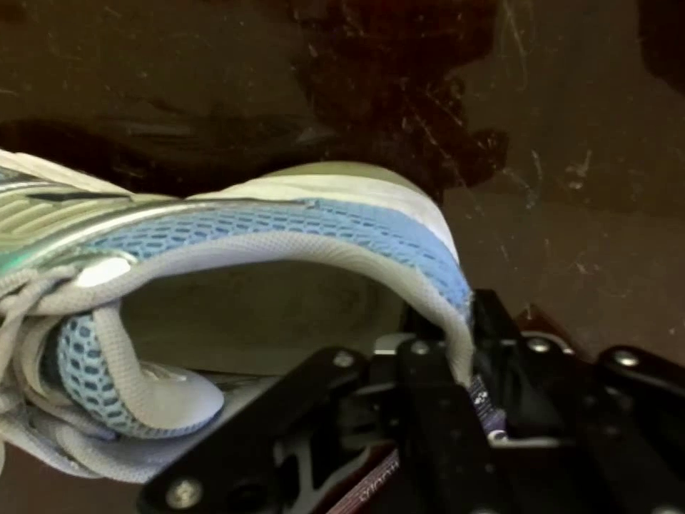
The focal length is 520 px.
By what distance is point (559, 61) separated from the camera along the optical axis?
207 mm

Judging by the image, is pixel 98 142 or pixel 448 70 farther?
pixel 98 142

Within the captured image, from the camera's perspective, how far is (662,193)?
0.739ft

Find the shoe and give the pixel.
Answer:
(302,221)

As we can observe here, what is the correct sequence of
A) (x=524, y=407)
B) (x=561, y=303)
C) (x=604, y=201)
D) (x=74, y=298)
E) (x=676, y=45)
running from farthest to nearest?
(x=561, y=303) > (x=604, y=201) > (x=676, y=45) > (x=74, y=298) > (x=524, y=407)

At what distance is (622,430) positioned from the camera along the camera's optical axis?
88 mm

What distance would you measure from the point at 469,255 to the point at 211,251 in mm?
140

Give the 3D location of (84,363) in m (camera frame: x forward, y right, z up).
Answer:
(0.136, -0.065, -0.027)

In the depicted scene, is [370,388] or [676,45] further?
[676,45]

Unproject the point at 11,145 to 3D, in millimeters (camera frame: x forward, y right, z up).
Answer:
(235, -144, 48)

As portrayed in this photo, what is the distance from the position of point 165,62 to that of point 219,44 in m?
0.024

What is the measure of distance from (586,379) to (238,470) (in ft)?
0.228

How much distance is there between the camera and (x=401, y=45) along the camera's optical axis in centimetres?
20.8

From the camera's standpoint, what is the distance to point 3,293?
0.461 ft

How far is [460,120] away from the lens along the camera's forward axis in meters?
0.218

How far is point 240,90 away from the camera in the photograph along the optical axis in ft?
0.719

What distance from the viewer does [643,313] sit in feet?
0.819
